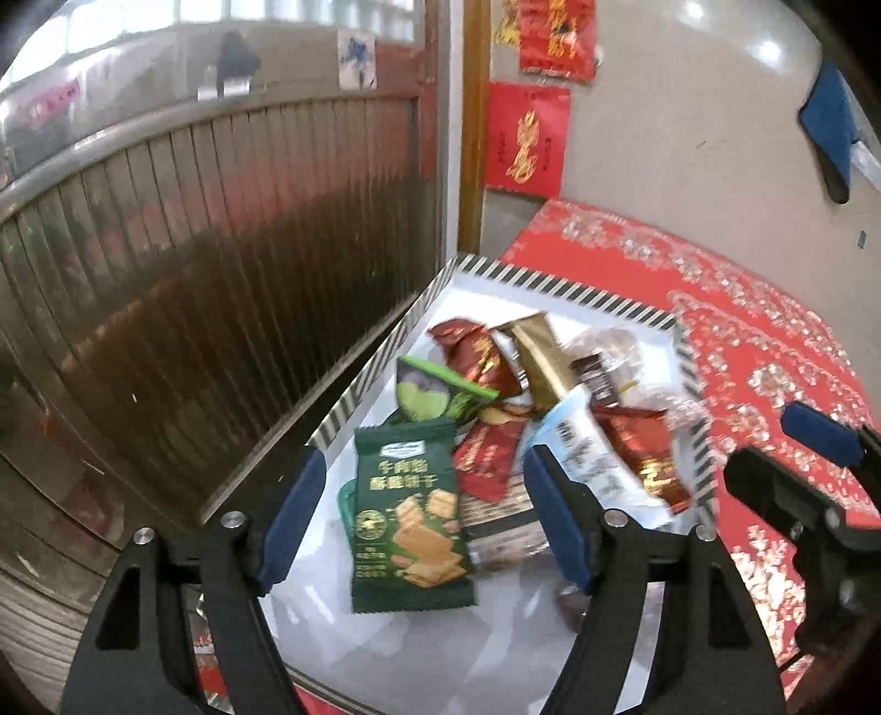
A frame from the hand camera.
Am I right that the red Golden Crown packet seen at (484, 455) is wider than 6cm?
No
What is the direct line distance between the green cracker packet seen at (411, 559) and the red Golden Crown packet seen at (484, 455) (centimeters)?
About 6.7cm
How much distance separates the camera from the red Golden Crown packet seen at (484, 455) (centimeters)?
About 17.0cm
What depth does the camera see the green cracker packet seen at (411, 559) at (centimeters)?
About 12.6cm
